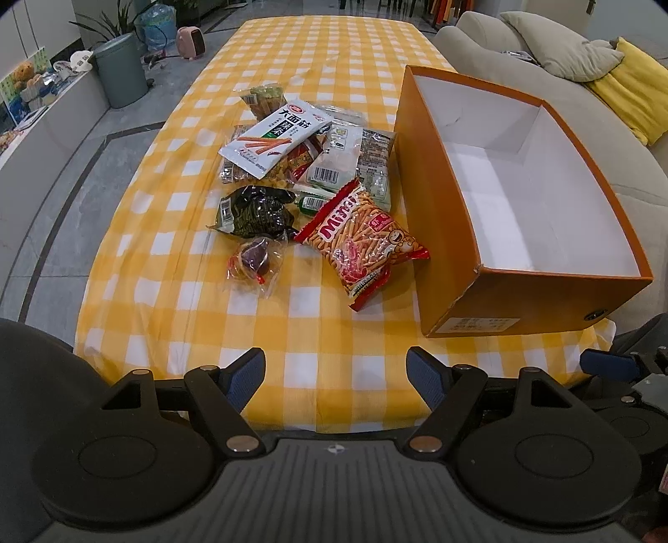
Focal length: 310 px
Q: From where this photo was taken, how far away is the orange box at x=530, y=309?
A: 0.206 metres
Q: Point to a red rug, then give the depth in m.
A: No red rug in view, so I can't say.
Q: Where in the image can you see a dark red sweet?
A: x=255, y=263
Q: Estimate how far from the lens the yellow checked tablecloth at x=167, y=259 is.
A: 0.285 metres
